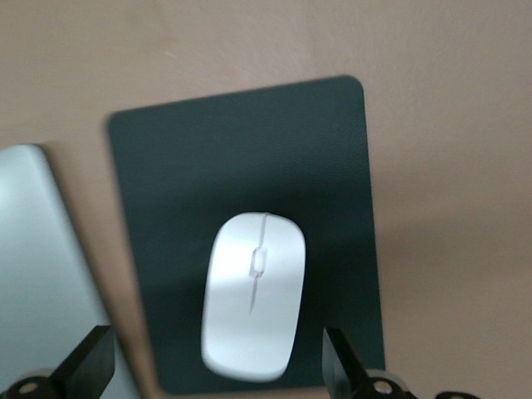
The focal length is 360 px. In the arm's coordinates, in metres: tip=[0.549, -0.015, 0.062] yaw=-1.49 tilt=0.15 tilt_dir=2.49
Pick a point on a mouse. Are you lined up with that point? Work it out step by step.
Mouse: pixel (258, 254)
Spot straight below the gripper: (235, 278)
Error right in the picture ≈ 0.014 m
Error up in the picture ≈ 0.016 m
Picture right, in the arm's axes = (cos(yaw), sin(yaw)) = (cos(-1.49), sin(-1.49)) = (0.081, -0.997)
Picture up, in the arm's axes = (-sin(yaw), cos(yaw)) = (0.997, 0.081)
Move = error right × picture right + error up × picture up = 0.014 × (0.081, -0.997) + 0.016 × (0.997, 0.081) = (0.017, -0.013) m
New position = tip + move = (0.549, -0.015) + (0.017, -0.013) = (0.566, -0.028) m
Length of the move = √(0.017² + (-0.013)²) = 0.021 m
Lined up (within 0.02 m)? 0.021 ≥ 0.02, so no
